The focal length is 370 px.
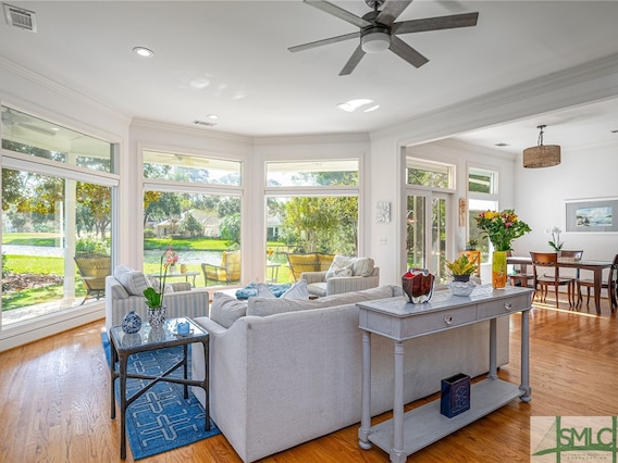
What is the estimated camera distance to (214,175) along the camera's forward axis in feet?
22.2

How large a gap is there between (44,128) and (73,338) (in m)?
2.57

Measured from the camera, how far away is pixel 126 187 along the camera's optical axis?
18.5 feet

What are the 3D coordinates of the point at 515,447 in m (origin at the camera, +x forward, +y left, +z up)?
(2.30, -1.25, -1.32)

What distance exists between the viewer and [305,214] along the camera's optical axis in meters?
7.16

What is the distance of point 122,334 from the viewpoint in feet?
7.93

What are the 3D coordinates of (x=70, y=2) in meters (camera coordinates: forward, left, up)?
(2.76, 1.84, 1.76)

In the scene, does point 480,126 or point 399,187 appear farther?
point 399,187

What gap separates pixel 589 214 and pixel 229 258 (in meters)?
7.13

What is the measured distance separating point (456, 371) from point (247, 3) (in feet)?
11.0

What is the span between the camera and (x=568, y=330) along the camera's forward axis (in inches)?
191

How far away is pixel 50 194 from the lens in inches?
175

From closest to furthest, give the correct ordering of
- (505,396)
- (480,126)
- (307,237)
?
(505,396), (480,126), (307,237)

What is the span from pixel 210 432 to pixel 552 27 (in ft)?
13.8

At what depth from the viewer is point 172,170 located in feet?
20.7

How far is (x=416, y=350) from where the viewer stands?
8.99 ft

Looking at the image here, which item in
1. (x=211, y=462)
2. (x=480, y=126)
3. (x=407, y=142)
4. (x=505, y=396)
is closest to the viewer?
(x=211, y=462)

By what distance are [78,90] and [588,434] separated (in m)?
6.00

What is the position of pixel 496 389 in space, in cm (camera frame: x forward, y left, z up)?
(291, -144, -122)

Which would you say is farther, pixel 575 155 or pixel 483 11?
pixel 575 155

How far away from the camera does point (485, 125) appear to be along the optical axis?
5.00m

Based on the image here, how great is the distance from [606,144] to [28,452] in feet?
30.9

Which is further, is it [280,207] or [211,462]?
[280,207]
